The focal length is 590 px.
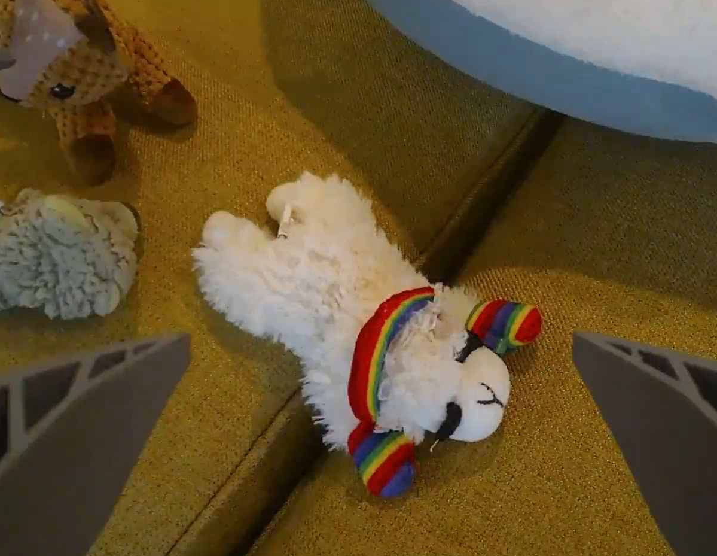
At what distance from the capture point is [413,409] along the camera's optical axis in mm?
235

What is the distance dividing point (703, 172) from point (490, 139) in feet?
0.427

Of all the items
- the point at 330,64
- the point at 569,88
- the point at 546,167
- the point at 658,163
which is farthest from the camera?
the point at 330,64

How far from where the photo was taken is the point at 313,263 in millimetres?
263

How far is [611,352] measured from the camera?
98mm

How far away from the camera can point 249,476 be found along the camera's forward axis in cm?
28.1

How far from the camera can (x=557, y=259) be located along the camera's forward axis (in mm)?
298

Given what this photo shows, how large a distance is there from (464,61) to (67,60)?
198mm

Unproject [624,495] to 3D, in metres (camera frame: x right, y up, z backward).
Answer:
(0.106, -0.090, -0.233)

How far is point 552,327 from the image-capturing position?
0.907 feet

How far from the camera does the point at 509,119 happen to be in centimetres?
38.0

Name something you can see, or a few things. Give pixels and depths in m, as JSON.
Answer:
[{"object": "white llama", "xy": [330, 282], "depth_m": 0.256}]

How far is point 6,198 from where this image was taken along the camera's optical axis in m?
0.326

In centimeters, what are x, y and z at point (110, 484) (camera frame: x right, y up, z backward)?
(-3.9, -3.3, -9.2)

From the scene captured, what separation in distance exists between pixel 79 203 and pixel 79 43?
7.7cm

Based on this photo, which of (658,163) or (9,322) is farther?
(658,163)

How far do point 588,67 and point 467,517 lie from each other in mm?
198

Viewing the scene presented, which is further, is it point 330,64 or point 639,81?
point 330,64
